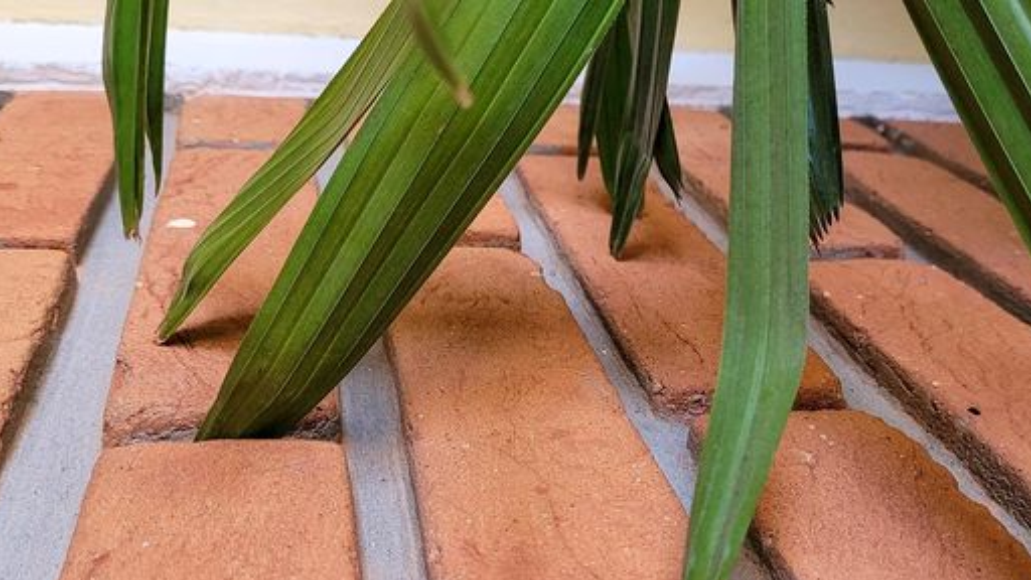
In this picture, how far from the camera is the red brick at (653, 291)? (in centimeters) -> 66 cm
